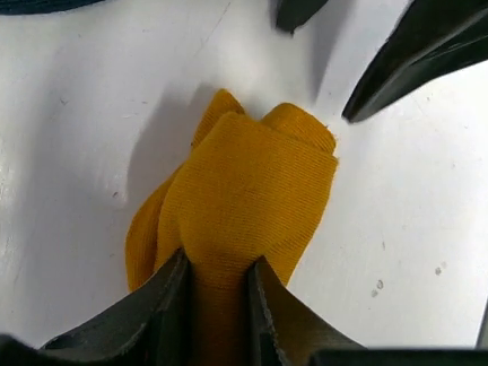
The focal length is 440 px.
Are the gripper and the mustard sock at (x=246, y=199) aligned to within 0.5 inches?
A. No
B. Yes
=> A
